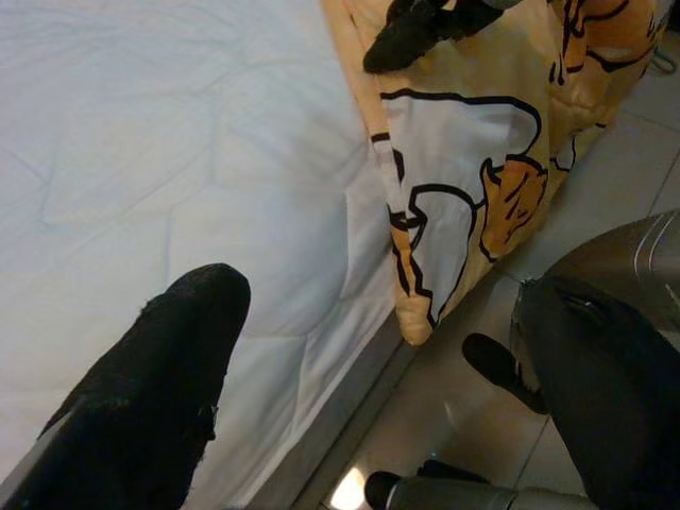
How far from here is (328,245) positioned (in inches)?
11.72

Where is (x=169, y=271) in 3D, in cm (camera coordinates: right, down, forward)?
(-10.8, 0.8, 27.2)

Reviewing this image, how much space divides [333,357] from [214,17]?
294 mm

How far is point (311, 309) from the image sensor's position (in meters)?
0.293

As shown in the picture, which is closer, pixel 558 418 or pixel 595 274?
pixel 558 418

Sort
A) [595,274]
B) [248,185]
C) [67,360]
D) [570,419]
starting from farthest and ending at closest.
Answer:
[595,274] > [248,185] > [67,360] > [570,419]

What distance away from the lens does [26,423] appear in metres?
0.241

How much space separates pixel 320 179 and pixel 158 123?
0.419ft

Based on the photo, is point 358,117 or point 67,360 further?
point 358,117

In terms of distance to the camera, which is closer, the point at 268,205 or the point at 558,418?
the point at 558,418

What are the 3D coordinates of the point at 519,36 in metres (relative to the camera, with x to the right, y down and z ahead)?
(0.142, -0.178, 0.344)

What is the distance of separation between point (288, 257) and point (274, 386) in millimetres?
84

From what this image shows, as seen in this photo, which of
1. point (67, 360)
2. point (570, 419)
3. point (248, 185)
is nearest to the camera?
point (570, 419)

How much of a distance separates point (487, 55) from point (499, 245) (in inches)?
7.79

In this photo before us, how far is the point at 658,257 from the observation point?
325 mm

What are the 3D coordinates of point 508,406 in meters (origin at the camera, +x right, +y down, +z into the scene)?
(0.306, 0.271, 0.794)

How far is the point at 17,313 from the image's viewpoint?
0.263 meters

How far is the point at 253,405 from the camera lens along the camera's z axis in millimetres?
275

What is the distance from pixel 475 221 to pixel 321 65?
17.9 cm

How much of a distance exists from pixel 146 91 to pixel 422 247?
0.241 m

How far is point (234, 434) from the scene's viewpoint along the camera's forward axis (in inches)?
10.63

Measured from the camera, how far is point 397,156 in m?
0.306

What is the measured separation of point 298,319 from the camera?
0.288 meters
